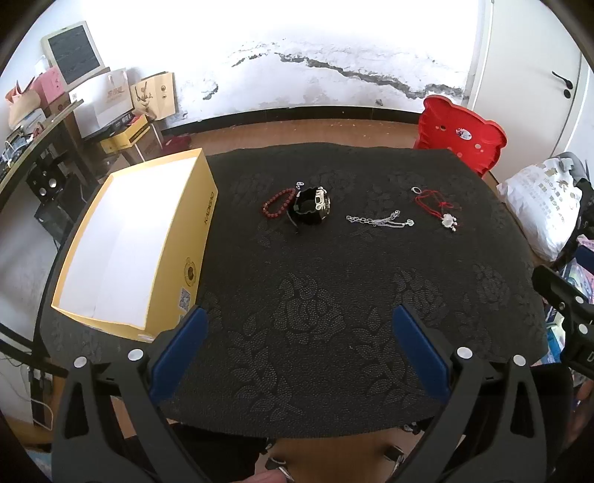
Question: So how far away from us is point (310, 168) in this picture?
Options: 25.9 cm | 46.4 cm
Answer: 46.4 cm

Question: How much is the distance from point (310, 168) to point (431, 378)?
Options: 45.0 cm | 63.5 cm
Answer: 45.0 cm

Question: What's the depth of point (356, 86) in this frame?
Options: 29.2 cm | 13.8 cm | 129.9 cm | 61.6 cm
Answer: 129.9 cm

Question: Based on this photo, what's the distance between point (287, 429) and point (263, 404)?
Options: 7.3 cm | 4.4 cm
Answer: 4.4 cm

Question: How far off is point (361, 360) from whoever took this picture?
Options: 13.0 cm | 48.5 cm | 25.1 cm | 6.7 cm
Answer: 25.1 cm

